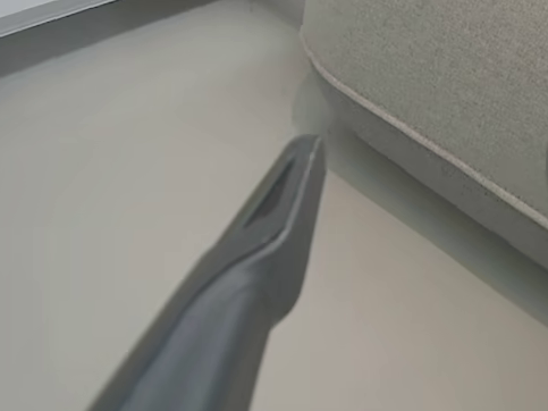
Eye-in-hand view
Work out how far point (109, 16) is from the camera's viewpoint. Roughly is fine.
70 cm
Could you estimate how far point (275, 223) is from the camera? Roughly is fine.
9 cm
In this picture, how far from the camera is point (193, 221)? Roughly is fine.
52 cm
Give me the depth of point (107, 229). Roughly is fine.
51 cm
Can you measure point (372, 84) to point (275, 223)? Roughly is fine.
38 cm
